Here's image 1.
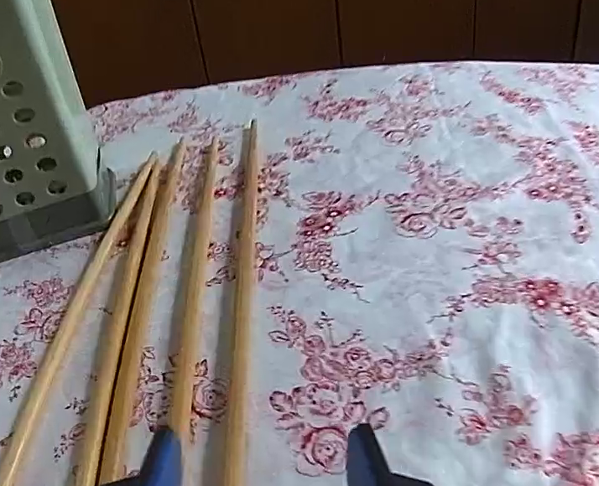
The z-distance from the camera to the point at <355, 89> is 344 mm.
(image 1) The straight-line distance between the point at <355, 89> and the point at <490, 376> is 232 mm.
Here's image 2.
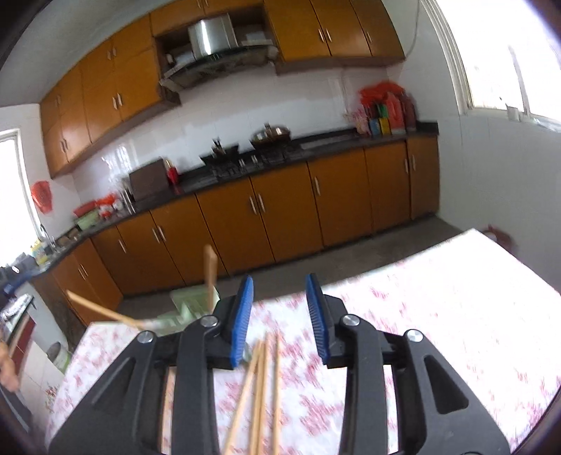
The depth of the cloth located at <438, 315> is 284 mm.
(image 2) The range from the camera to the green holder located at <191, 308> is 305 mm.
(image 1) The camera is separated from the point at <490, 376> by 173 mm.
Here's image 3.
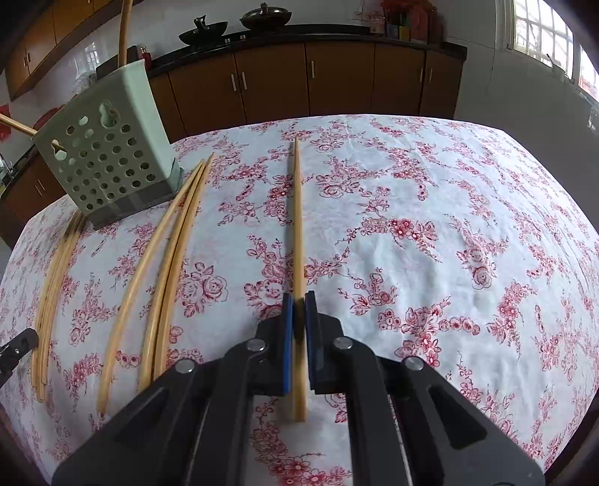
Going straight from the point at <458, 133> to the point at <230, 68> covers 1171 mm.
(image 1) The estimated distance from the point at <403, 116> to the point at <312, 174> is 84 mm.
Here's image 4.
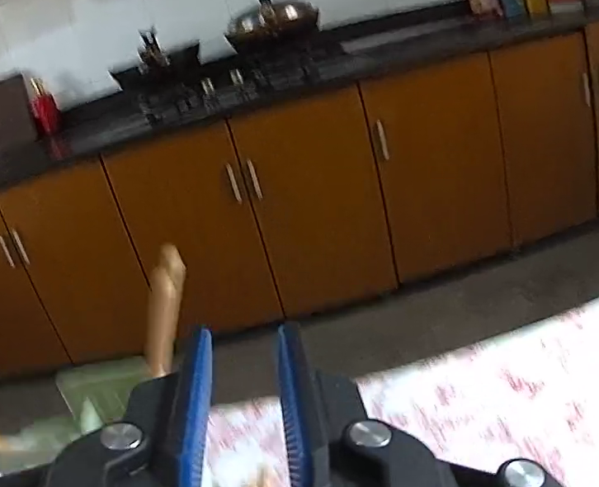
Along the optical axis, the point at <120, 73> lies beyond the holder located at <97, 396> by 1131 mm.
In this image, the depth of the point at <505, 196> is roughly 1546 mm.
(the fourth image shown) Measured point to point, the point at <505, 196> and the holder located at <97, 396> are 1489 mm apart.
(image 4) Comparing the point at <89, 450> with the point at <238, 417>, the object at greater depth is the point at <238, 417>.
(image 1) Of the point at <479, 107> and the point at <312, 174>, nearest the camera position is the point at <312, 174>.
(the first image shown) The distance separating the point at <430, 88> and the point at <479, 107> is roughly 40 mm.
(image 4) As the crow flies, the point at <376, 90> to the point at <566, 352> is 1074 mm.
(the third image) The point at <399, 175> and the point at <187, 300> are 216 mm apart.
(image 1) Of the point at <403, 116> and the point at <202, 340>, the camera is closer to the point at <202, 340>.
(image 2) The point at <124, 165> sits 1683 mm from the camera.
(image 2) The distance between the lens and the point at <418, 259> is 435 mm.
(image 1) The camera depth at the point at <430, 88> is 345 mm.
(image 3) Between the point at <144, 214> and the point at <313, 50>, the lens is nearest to the point at <144, 214>.
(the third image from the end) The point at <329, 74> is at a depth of 1571 mm.
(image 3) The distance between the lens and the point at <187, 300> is 136 mm.
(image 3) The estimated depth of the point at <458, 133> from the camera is 284 mm.
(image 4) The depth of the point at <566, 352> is 430 mm.
